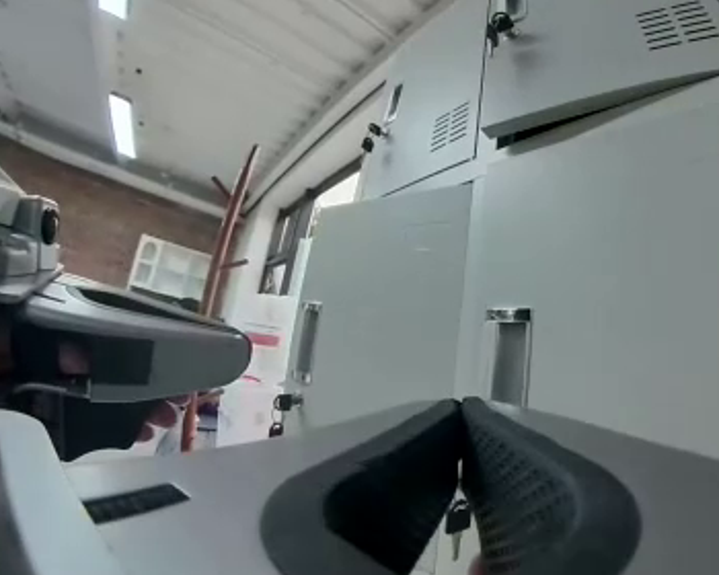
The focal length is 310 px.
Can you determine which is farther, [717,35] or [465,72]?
[465,72]

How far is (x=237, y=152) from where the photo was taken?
358.6 centimetres

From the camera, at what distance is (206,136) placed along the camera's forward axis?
3.333 meters

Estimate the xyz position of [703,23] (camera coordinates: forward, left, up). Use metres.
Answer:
(0.095, -0.269, 0.222)

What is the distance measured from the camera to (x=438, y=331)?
1.010 ft

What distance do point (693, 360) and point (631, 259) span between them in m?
0.079

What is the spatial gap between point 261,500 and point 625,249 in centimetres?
23.2

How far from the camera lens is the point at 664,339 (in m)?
0.130

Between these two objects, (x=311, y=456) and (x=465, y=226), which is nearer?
(x=311, y=456)

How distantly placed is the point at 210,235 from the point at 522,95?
16.589 ft

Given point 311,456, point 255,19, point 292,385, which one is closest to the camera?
point 311,456

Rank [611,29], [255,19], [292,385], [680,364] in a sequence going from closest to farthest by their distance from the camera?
[680,364], [611,29], [292,385], [255,19]

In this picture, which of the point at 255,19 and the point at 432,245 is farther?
the point at 255,19

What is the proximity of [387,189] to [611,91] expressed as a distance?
34.9 centimetres

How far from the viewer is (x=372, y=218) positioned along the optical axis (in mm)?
408

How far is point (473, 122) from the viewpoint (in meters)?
0.335

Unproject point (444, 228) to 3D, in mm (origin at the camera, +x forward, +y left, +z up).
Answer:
(328, -92, 64)

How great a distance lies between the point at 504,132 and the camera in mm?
265

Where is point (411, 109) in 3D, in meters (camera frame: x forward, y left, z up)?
(0.479, -0.076, 0.305)

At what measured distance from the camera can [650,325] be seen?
0.139 meters

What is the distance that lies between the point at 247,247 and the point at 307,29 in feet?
9.639

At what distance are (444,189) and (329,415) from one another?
12.12 inches

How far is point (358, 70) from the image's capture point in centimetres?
197.6
